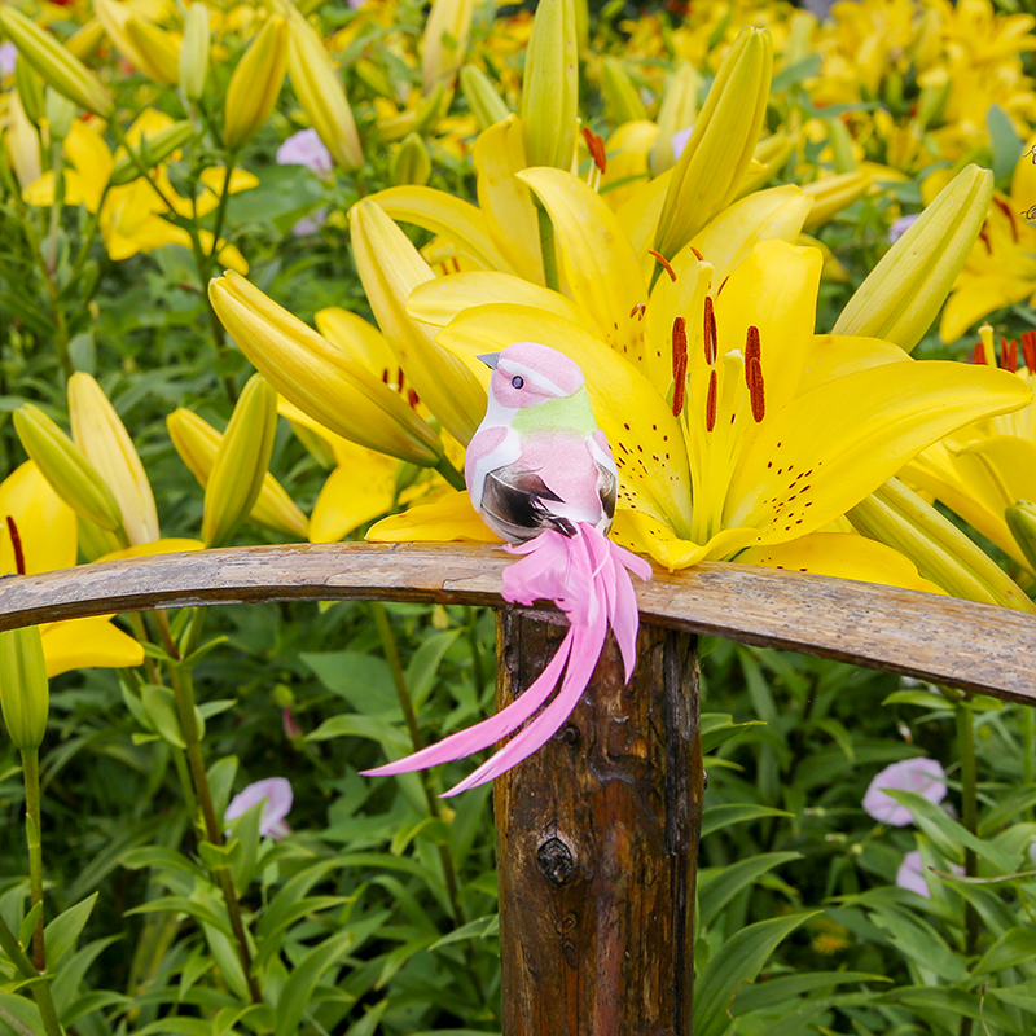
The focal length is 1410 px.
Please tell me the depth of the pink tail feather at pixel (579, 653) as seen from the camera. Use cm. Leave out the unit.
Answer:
33.7
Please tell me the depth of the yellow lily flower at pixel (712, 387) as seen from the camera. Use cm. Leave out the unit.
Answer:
39.6
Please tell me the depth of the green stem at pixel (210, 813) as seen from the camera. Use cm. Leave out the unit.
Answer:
53.1
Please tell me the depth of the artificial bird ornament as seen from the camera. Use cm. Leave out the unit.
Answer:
35.4
